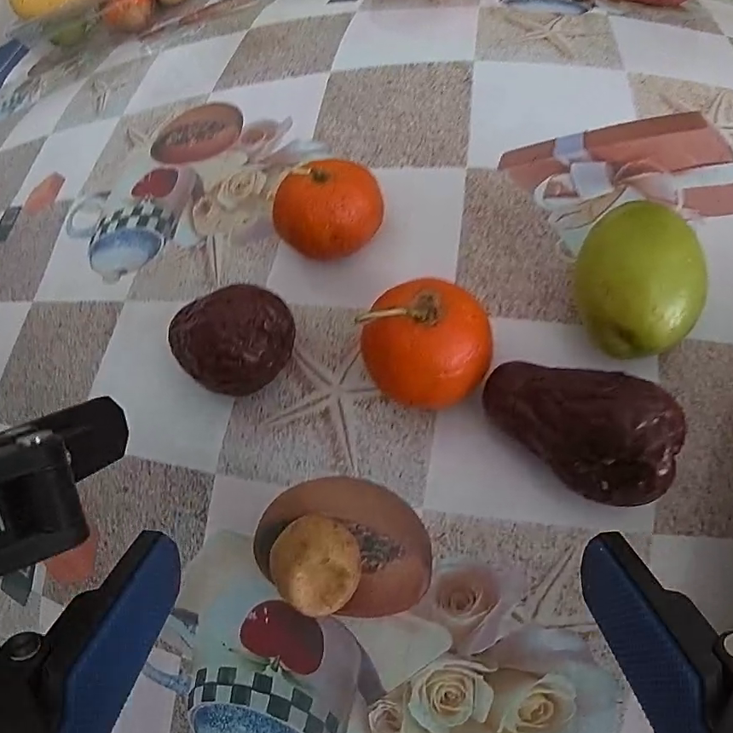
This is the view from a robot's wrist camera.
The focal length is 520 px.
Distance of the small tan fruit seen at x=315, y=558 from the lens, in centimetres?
12.2cm

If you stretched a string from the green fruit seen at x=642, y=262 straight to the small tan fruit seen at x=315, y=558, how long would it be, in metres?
0.109m

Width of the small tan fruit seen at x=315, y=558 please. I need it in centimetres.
2.3cm

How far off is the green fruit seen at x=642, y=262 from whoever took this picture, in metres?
0.116m

